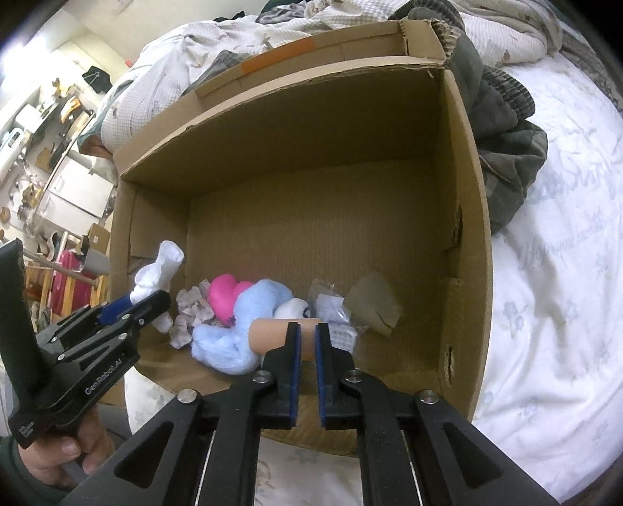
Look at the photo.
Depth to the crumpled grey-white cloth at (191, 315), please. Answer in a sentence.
The camera is separated from the crumpled grey-white cloth at (191, 315) by 8.4 in.
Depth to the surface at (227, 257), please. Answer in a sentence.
The camera is separated from the surface at (227, 257) by 9.4 in.
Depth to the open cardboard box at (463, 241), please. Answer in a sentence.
The camera is separated from the open cardboard box at (463, 241) by 3.9 in.
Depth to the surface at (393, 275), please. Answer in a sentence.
The camera is separated from the surface at (393, 275) by 6.9 in.
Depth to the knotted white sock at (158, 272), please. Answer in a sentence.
The camera is separated from the knotted white sock at (158, 272) by 6.5 in.
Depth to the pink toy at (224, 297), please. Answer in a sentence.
The camera is separated from the pink toy at (224, 297) by 7.4 in.
